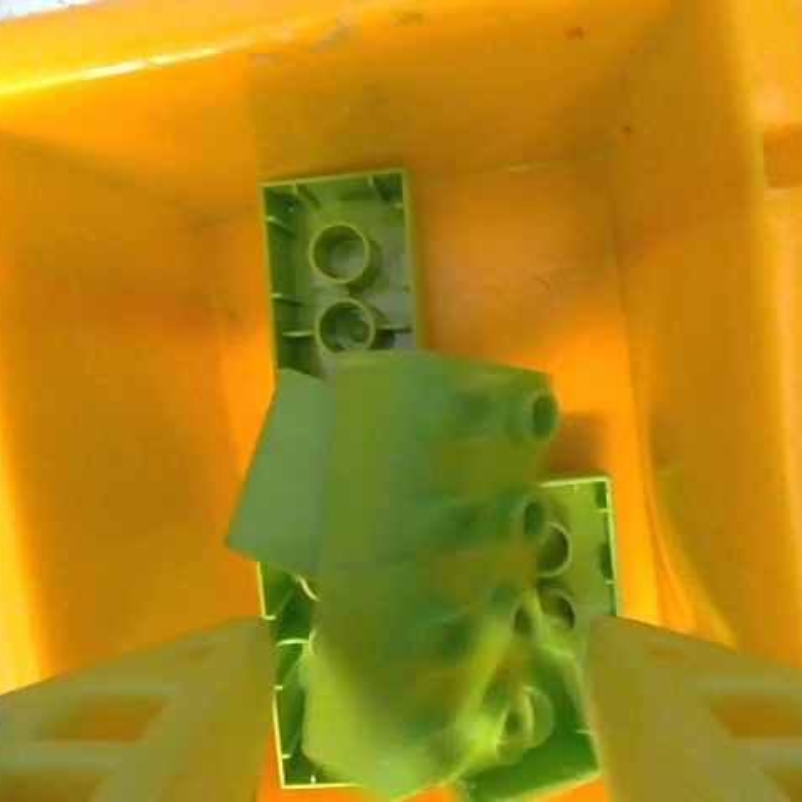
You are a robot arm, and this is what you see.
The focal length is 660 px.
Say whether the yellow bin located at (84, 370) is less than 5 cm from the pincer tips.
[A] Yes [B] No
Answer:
[B]
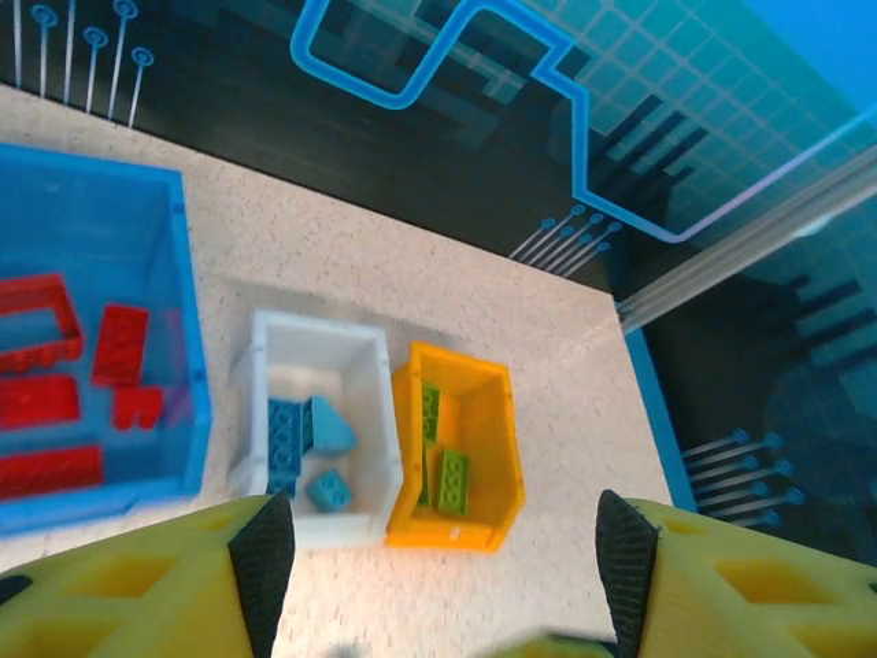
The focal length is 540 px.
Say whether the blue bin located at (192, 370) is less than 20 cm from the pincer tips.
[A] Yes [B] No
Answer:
[B]
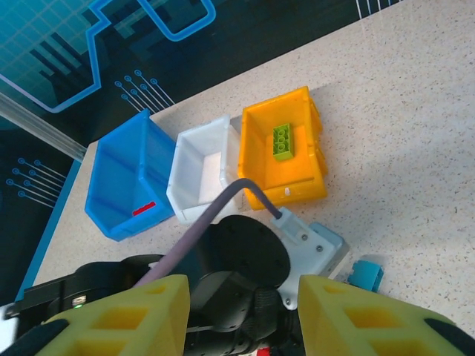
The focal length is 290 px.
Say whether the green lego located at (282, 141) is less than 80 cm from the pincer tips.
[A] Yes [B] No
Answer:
[A]
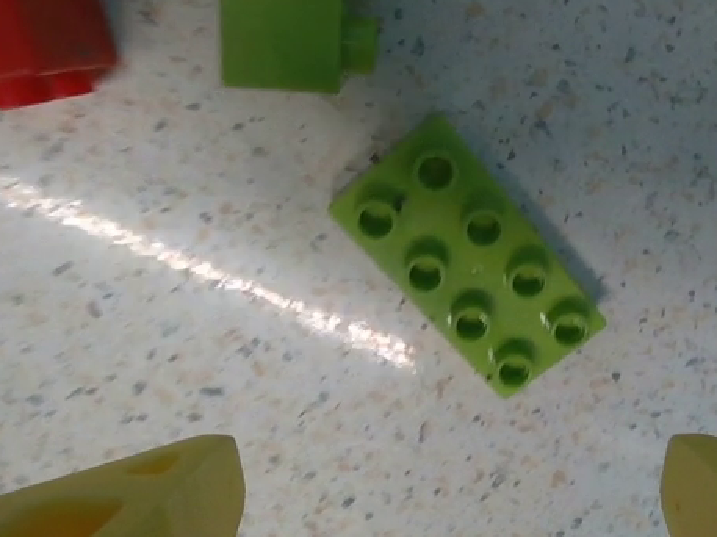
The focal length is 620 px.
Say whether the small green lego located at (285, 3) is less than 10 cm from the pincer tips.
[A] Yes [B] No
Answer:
[A]
